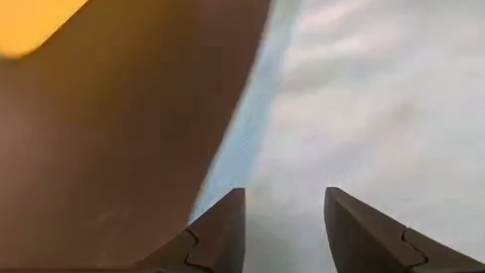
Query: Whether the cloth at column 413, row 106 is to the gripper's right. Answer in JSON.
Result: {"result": true}
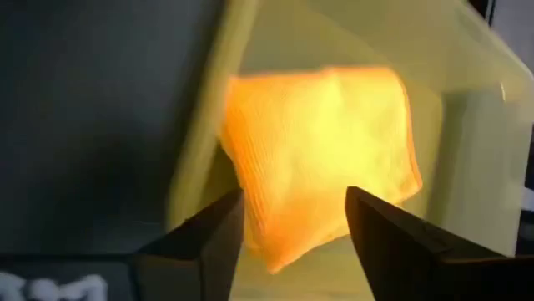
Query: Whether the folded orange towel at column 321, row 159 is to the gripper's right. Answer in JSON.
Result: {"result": true}
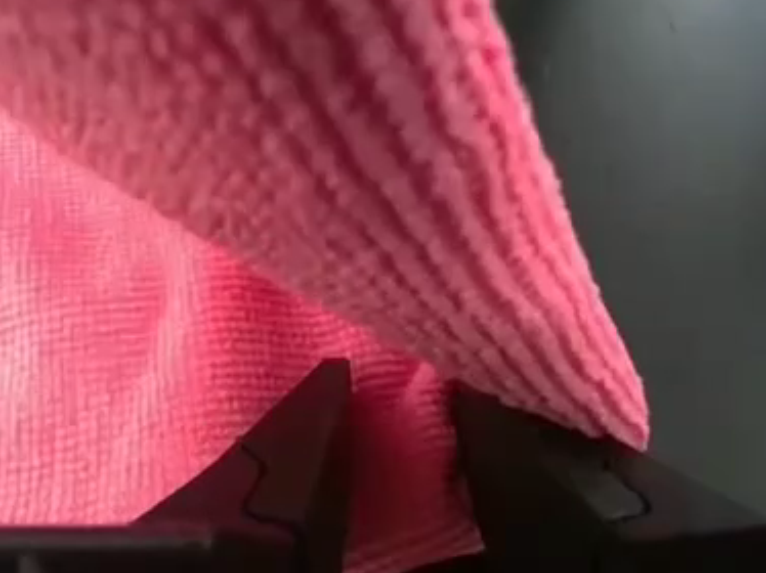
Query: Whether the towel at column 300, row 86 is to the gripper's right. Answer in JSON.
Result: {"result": false}
